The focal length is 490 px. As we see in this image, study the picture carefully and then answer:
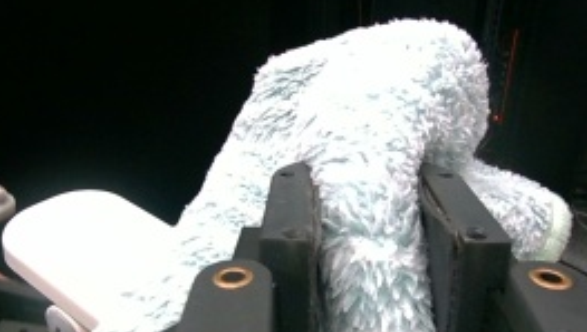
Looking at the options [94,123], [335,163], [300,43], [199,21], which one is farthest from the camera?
[300,43]

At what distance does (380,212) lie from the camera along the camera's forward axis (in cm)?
8.6

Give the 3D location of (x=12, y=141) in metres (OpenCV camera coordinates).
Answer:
(-0.639, -0.056, 1.135)

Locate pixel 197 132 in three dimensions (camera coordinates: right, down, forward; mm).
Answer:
(-297, -104, 1532)

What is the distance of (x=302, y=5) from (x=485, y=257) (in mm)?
1712

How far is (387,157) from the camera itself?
9.2 cm

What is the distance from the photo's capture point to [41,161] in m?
1.194

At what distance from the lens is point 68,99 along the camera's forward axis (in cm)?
120.7

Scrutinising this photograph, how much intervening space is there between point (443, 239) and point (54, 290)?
10.8cm

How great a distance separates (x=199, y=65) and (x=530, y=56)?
138.3 cm

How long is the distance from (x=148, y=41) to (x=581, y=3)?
1473 mm

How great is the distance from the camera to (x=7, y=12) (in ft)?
3.486

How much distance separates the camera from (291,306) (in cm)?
7.5

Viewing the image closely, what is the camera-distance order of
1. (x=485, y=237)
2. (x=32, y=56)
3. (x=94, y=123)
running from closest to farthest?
(x=485, y=237)
(x=32, y=56)
(x=94, y=123)

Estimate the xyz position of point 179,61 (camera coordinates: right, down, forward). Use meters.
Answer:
(-0.325, -0.301, 1.415)

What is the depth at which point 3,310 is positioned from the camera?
0.214 m

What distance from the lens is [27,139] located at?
1.161 meters

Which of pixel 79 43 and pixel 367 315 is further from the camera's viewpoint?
pixel 79 43

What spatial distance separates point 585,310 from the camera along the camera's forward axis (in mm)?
59

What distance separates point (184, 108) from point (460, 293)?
1.458m

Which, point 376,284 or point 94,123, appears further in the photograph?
point 94,123

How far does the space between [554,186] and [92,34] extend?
1739 mm
